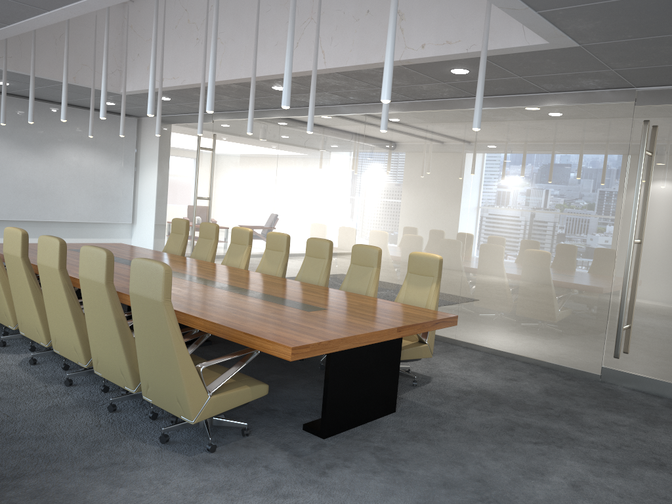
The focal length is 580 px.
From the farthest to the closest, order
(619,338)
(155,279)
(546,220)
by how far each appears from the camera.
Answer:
(546,220) → (619,338) → (155,279)

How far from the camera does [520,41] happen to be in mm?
5433

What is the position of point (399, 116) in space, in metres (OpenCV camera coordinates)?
(0.98, -2.08, 8.94)

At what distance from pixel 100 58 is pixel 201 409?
25.7 feet

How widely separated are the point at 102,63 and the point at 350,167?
15.1 feet

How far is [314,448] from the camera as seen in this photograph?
177 inches

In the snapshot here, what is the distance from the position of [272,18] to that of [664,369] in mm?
6432

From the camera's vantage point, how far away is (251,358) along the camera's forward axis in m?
4.42

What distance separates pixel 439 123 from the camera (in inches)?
334

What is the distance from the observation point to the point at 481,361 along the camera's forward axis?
7565mm

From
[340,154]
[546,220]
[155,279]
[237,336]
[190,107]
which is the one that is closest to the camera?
[155,279]

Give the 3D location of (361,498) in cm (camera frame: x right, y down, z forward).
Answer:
(17, 161, 381)

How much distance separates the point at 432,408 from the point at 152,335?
2845 mm

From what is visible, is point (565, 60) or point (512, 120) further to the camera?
point (512, 120)

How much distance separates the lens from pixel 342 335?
4466mm

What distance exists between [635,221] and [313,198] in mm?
5230

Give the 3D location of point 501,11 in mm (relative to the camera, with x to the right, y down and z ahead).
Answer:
(1576, -2296, 5556)

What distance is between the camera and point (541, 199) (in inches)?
296

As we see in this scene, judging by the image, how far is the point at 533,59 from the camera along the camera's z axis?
5892mm

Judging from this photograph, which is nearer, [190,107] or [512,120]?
[512,120]

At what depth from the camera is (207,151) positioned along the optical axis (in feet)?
39.8

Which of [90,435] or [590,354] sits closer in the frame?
[90,435]

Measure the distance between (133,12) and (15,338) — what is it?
234 inches
